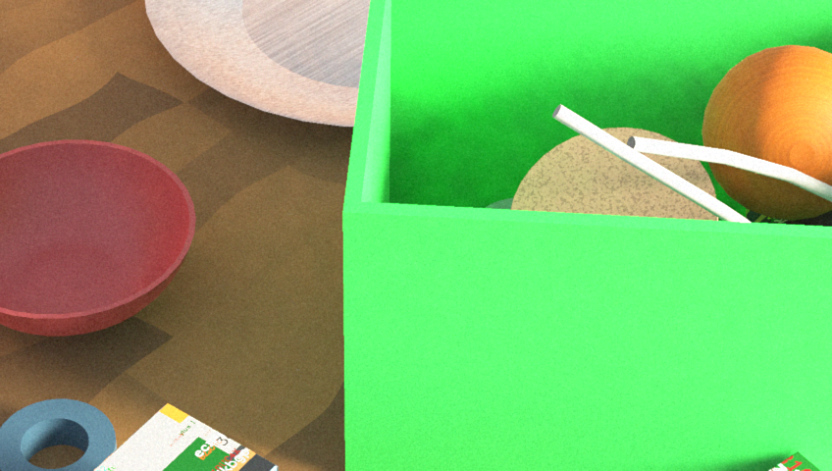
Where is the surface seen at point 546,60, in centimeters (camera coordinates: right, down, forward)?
(6.6, -8.9, 111.9)

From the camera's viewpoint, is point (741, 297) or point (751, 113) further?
point (751, 113)

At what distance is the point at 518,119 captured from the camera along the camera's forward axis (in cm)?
114.6

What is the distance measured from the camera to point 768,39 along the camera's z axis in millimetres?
1101

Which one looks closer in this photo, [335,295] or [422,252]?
[422,252]

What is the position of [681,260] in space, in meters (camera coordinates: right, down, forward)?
(0.113, 0.011, 0.944)

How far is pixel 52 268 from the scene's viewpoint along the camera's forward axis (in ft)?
3.768

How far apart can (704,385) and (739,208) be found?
0.206m

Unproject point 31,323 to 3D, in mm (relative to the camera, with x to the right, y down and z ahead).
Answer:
(-186, 43, 1073)

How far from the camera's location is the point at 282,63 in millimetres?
1277

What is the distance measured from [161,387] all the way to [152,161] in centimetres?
12.9

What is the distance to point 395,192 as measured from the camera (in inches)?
46.70

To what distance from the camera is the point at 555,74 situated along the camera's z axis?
112.5 cm

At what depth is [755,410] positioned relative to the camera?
39.52 inches

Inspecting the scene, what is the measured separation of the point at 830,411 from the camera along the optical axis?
1001 mm

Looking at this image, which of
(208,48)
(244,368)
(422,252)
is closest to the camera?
(422,252)

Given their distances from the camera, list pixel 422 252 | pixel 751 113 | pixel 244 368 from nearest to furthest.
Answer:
pixel 422 252, pixel 751 113, pixel 244 368

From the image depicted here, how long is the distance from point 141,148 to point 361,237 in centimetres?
31.1

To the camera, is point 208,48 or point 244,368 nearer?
point 244,368

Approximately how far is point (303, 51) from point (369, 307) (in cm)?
34.3

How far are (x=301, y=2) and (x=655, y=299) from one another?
0.432 metres

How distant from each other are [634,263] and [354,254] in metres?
0.120

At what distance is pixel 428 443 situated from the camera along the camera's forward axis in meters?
1.032
